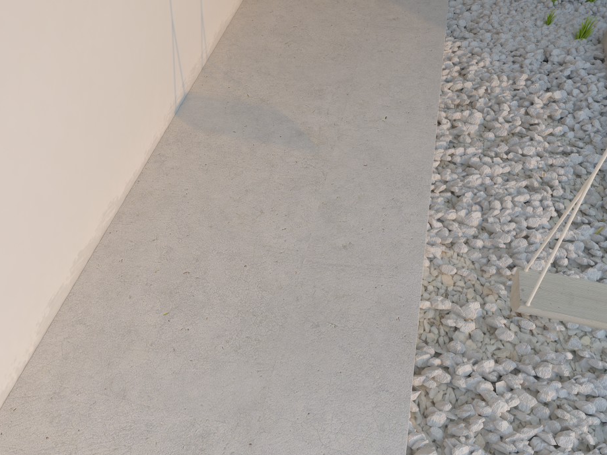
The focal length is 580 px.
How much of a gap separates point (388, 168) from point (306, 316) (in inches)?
31.7

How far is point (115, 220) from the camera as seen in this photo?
2020 mm

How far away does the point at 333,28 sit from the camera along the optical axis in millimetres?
3074

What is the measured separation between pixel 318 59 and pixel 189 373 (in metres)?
1.76

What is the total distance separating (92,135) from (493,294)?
4.57ft

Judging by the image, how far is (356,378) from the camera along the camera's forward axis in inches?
65.1

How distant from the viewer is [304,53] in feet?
9.45

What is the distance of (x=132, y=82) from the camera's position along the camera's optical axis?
1995 mm

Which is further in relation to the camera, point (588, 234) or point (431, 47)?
point (431, 47)

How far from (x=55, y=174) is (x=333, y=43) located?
1771 mm

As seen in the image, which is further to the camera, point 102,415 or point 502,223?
point 502,223

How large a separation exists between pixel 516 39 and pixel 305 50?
44.6 inches

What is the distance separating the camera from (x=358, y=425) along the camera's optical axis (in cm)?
155

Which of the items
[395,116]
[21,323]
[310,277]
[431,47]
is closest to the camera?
[21,323]

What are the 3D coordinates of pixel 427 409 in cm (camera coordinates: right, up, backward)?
(36, -53, -166)

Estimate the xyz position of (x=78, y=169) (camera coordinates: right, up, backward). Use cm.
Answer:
(-66, 17, -172)

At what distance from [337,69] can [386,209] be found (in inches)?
36.9

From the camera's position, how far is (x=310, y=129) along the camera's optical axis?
2463mm

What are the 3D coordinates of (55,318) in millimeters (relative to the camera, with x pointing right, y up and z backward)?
(-743, -273, -1721)

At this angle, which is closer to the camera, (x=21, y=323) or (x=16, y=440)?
(x=16, y=440)

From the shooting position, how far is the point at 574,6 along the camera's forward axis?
3.49 m

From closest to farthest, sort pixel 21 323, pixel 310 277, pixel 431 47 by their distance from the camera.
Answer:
pixel 21 323 < pixel 310 277 < pixel 431 47

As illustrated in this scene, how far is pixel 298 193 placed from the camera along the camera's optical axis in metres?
2.19
